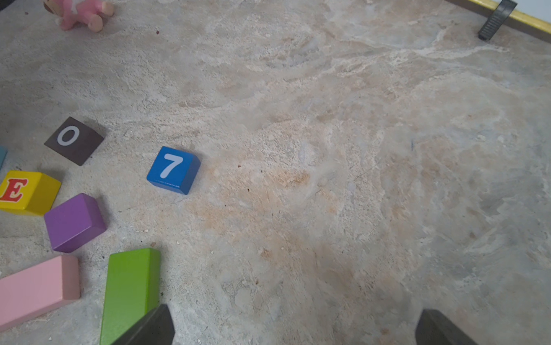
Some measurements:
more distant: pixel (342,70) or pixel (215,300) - Pixel (342,70)
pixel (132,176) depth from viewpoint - 9.3 in
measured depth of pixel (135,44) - 11.9 in
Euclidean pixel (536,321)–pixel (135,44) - 16.7 in
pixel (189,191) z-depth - 8.8 in
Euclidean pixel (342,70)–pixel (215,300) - 8.8 in
